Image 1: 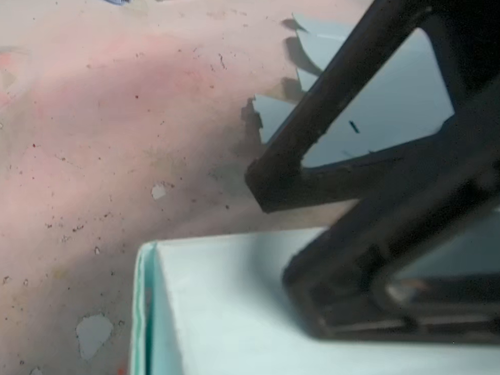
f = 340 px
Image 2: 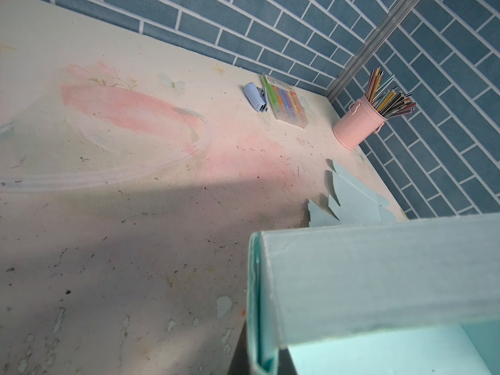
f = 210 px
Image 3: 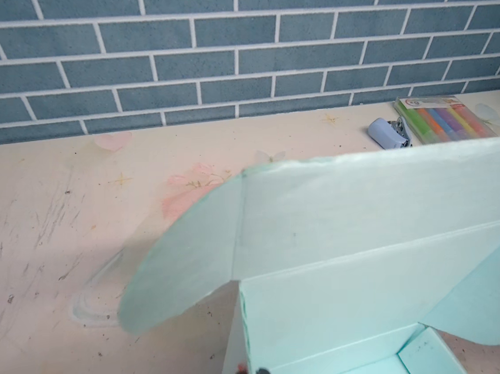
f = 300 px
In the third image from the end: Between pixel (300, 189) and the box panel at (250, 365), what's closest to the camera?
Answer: The box panel at (250, 365)
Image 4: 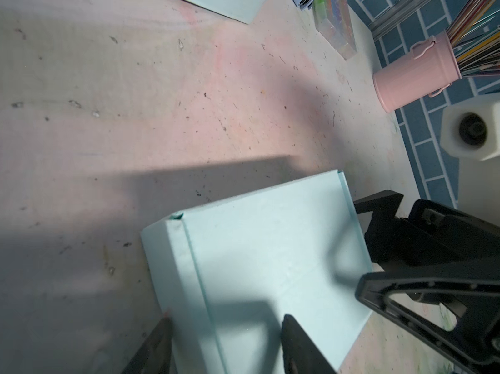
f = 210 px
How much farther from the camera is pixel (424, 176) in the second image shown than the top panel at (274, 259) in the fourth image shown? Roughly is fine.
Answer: 51 cm
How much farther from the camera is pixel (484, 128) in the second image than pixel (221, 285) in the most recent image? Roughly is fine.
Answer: 44 cm
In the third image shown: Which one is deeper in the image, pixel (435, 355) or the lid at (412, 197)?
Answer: Pixel (435, 355)
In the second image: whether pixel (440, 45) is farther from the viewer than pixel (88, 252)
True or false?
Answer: True
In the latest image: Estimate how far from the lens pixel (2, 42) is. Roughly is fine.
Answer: About 8 cm
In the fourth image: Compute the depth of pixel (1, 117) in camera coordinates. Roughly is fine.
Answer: About 8 cm
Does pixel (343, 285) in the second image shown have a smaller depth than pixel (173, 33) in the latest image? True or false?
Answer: True
